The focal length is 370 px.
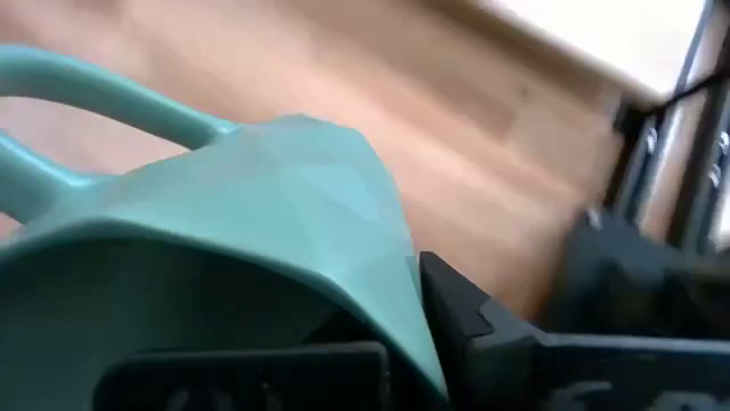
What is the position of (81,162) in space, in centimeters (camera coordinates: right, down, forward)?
(-19.5, -3.0, 24.6)

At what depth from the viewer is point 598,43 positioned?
275mm

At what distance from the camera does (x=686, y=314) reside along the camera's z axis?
0.497 ft

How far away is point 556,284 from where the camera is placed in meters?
0.249

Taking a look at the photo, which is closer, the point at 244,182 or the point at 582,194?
the point at 244,182

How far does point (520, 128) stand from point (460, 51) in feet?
0.271

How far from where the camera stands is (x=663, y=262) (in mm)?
248

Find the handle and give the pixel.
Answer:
[92, 96]

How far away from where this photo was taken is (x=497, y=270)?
0.264 m

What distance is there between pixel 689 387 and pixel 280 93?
283mm

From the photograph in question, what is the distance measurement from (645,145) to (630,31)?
0.090 metres

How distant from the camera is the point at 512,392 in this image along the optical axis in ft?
0.152

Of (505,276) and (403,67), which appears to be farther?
(403,67)

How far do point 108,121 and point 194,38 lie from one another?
8.9 centimetres

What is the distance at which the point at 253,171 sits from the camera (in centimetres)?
8.8

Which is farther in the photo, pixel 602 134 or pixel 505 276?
pixel 602 134

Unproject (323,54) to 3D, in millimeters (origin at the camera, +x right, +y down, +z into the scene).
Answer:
(-38, -122, 294)

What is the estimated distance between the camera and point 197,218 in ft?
0.223
